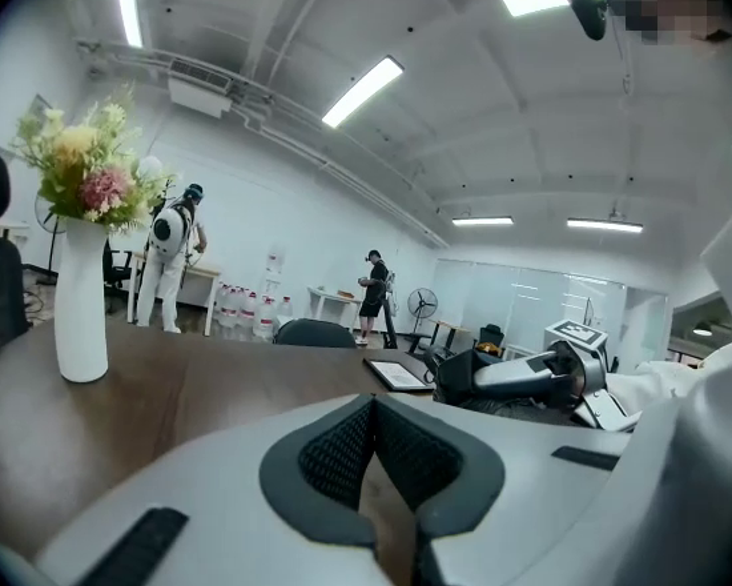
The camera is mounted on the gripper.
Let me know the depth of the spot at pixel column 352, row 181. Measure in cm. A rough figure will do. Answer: 304
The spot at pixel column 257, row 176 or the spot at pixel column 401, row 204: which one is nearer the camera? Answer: spot at pixel column 257, row 176
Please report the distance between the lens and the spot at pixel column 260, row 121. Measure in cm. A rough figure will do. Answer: 196
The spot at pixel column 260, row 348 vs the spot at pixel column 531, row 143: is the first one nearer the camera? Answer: Yes
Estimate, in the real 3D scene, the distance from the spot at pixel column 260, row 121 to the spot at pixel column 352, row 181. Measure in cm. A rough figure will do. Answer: 161
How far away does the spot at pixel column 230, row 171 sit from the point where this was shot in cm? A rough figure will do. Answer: 225
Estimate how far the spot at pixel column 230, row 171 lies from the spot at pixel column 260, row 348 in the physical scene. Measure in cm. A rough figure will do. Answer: 299
